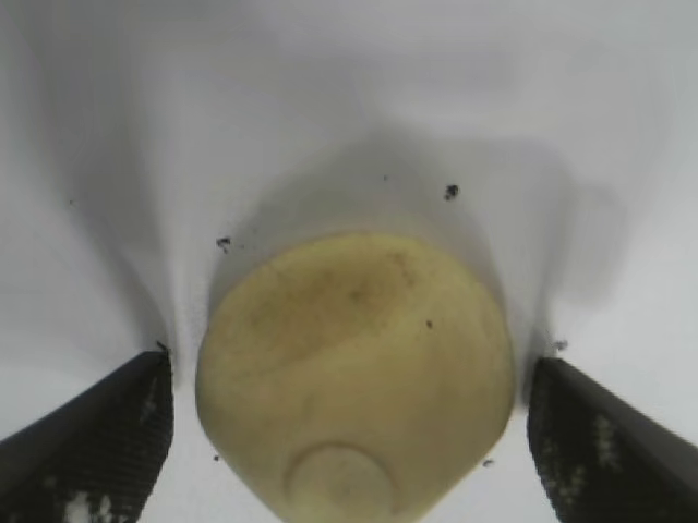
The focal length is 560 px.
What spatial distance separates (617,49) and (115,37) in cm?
9.4

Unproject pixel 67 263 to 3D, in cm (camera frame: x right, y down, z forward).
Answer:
(-6.1, 0.3, 12.1)

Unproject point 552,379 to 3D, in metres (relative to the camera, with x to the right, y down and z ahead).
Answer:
(0.039, 0.026, 0.110)

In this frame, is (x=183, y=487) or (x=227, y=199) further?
(x=183, y=487)

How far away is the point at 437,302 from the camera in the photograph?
0.328ft

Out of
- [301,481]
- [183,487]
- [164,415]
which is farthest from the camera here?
[183,487]

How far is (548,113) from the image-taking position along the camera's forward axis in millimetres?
109

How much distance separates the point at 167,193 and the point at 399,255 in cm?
5.0

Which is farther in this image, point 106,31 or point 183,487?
point 183,487

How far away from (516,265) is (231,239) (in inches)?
2.39

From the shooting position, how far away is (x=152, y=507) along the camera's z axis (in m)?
0.14

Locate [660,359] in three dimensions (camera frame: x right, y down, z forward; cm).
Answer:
(7.0, 2.5, 12.8)

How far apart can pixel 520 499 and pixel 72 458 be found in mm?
109

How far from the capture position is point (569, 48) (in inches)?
4.13

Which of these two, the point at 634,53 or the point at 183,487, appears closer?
the point at 634,53

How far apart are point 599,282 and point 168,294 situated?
0.09m

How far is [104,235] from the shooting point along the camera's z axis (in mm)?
119

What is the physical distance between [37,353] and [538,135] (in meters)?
0.12

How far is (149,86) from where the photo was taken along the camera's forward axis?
0.11 metres

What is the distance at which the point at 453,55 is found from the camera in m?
0.10

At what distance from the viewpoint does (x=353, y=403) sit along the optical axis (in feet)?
0.30

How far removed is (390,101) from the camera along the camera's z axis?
108mm

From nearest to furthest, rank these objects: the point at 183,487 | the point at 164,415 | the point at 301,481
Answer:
the point at 301,481 → the point at 164,415 → the point at 183,487
